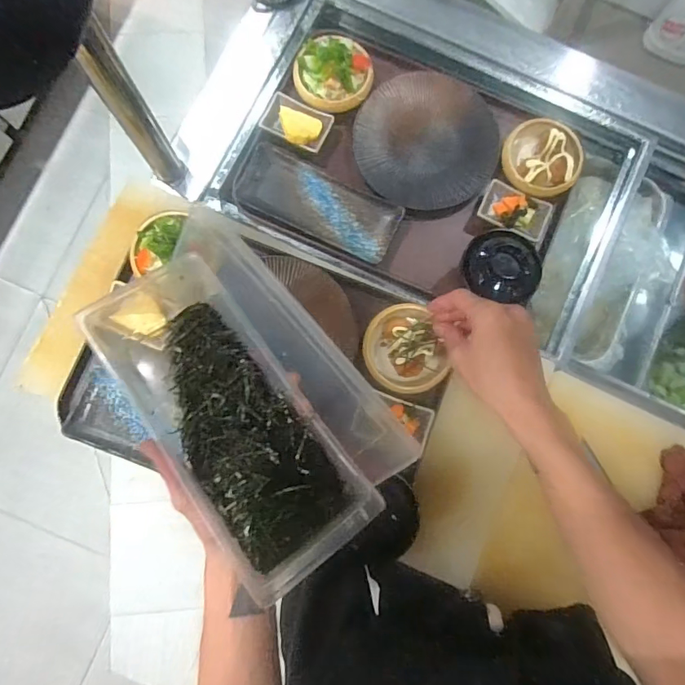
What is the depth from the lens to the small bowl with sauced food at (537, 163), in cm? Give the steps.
Opposite edges: (501, 158), (584, 158)
Physical size across the view ≈ 11.1 cm
Size in pixels = 584 - 501 = 83 px
Focal length ≈ 470 px
Distance from the camera = focal length × physical size / size in pixels = 470 × 11.1 / 83 = 62.9 cm
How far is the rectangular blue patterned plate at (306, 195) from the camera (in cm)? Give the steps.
Opposite edges: (241, 169), (390, 245)
Physical size across the view ≈ 22.3 cm
Size in pixels = √((390 - 241)² + (245 - 169)²) = 167 px
Distance from the camera = focal length × physical size / size in pixels = 470 × 22.3 / 167 = 62.8 cm
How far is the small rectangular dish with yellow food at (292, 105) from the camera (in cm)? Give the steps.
Opposite edges: (267, 107), (327, 137)
Physical size across the view ≈ 9.0 cm
Size in pixels = √((327 - 267)² + (137 - 107)²) = 67 px
Distance from the camera = focal length × physical size / size in pixels = 470 × 9.0 / 67 = 63.1 cm
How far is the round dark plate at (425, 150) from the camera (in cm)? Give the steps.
Opposite edges: (352, 140), (500, 140)
Physical size across the view ≈ 20.3 cm
Size in pixels = 500 - 352 = 148 px
Distance from the camera = focal length × physical size / size in pixels = 470 × 20.3 / 148 = 64.5 cm
